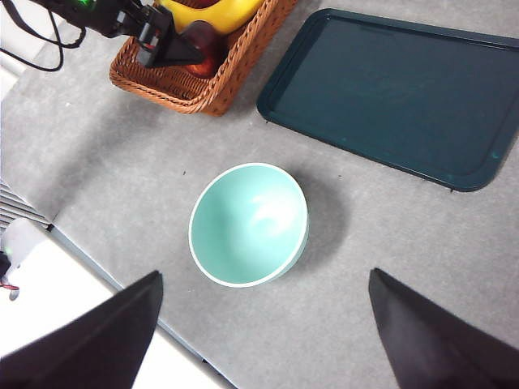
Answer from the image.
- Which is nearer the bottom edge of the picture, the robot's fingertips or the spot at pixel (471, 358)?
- the spot at pixel (471, 358)
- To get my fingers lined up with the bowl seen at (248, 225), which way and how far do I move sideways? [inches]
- 0.8 inches to the left
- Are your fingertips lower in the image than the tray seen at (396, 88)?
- yes
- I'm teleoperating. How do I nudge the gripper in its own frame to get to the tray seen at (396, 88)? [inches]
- 5.4 inches to the right, then 1.4 inches up, then 11.6 inches forward
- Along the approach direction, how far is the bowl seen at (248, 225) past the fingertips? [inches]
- 9.9 inches
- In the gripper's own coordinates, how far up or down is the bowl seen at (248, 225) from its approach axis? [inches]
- 4.1 inches down
